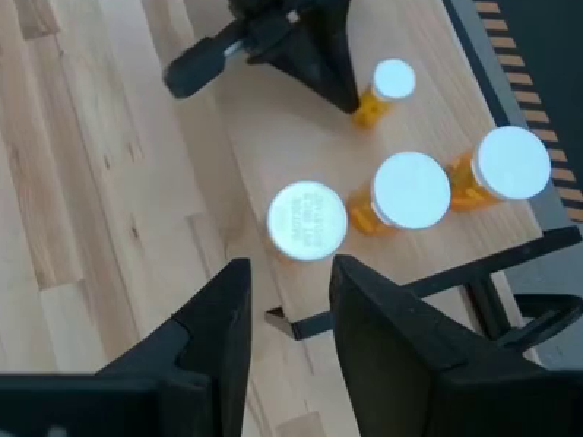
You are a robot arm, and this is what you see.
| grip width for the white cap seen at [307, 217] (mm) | 44 |
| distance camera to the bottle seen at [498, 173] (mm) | 279 |
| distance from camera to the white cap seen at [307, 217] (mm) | 267 |
